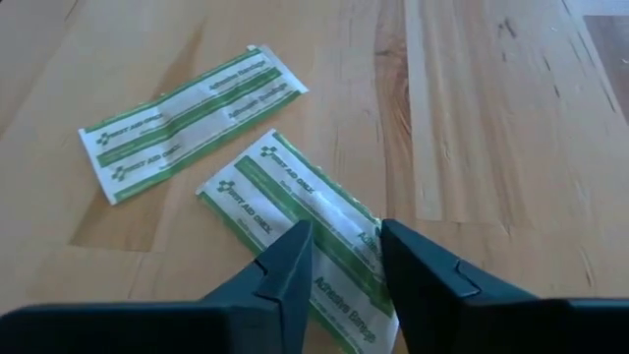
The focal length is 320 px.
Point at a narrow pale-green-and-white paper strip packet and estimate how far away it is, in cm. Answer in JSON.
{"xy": [144, 144], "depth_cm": 9.5}
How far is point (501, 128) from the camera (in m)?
0.097
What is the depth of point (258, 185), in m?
0.089
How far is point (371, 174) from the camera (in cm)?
9.0
